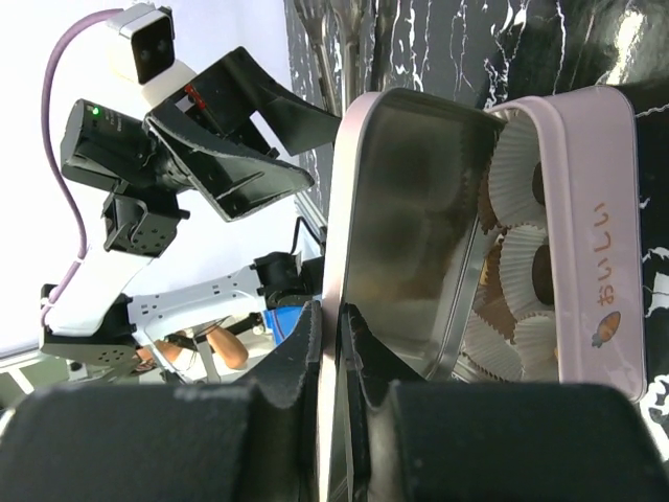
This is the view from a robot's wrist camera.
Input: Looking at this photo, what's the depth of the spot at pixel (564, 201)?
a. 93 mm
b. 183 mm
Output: b
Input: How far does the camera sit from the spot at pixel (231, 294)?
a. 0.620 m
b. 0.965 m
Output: a
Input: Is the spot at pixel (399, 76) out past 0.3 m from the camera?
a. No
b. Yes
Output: b
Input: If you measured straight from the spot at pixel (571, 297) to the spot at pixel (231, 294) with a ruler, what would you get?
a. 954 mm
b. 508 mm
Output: b
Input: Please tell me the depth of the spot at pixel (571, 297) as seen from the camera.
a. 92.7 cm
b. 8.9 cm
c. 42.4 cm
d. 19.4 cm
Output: d
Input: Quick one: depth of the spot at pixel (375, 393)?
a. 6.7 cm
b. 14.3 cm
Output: a
